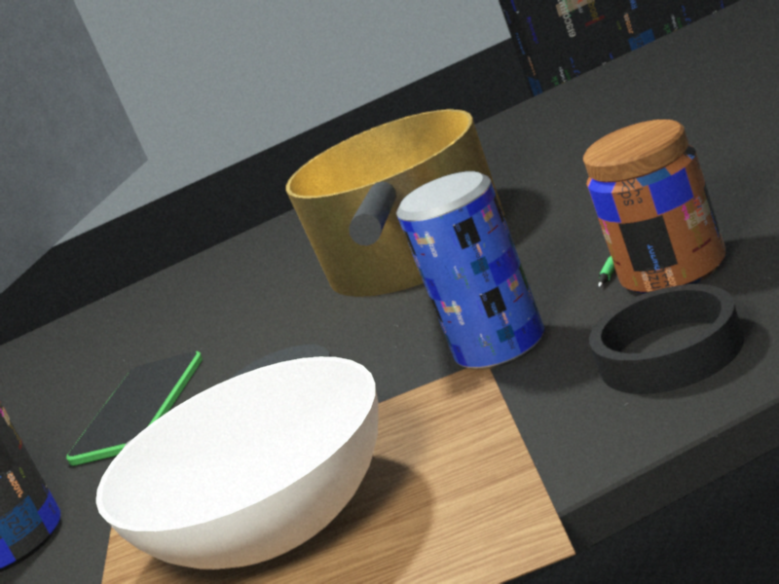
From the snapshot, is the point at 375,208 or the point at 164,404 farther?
the point at 164,404

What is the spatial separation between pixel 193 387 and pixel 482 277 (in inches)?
12.13

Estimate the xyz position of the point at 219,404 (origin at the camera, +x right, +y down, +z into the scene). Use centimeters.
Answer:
(-11.3, 7.5, 86.9)

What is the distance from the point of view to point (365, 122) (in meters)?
5.184

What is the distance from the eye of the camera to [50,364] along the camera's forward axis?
4.069 ft

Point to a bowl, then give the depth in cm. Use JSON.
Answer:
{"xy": [245, 463], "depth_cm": 86.0}

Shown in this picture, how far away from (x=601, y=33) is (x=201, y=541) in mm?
2100

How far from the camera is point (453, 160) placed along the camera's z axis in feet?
3.480

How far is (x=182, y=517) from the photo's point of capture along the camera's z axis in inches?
32.53

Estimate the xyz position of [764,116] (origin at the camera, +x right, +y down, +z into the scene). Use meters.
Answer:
(0.324, -0.152, 1.131)

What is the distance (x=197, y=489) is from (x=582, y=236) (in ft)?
1.248

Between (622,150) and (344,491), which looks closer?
(344,491)

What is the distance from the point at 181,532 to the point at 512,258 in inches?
11.60

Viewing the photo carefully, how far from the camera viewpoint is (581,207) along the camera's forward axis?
1.097 metres

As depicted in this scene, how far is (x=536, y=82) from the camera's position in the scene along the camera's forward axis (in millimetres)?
2652

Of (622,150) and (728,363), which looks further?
(622,150)

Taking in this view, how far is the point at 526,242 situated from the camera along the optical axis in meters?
1.072

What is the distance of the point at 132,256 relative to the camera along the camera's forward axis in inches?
184.17
